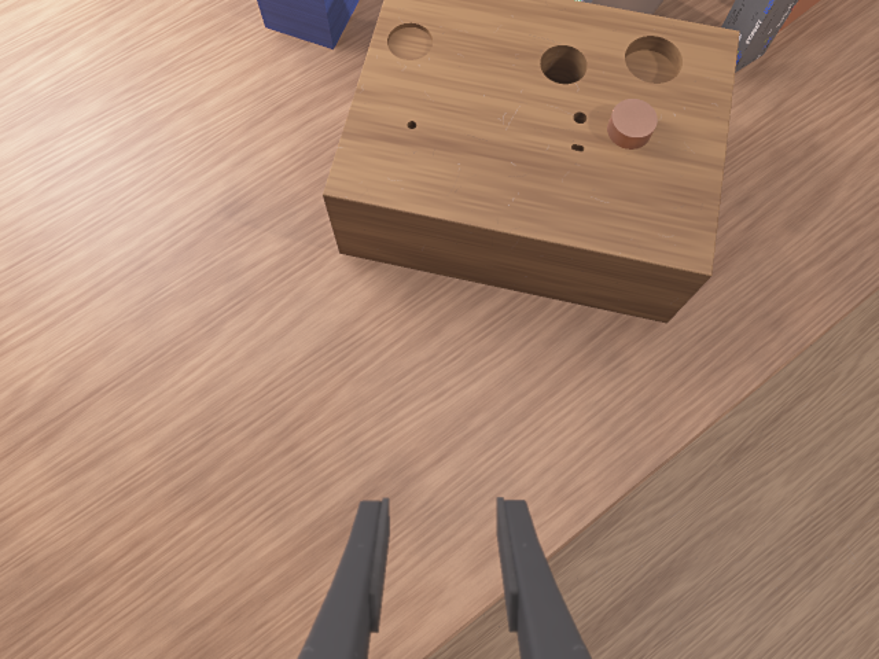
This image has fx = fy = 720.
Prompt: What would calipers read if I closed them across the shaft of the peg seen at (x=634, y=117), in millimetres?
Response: 26

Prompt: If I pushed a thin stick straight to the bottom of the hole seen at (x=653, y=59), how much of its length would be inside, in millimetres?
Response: 13

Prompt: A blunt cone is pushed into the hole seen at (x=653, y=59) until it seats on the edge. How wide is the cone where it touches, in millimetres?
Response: 35

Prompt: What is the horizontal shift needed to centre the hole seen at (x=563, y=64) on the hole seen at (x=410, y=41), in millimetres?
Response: 94

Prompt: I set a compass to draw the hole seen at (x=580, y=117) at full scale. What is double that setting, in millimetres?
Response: 8

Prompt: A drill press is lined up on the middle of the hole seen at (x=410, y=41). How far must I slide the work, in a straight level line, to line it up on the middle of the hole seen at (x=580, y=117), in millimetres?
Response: 114

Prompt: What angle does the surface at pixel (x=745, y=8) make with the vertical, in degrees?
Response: 0

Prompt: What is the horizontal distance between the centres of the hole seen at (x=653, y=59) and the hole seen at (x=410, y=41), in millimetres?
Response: 148

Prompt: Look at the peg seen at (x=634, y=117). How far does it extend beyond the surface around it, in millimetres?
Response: 12

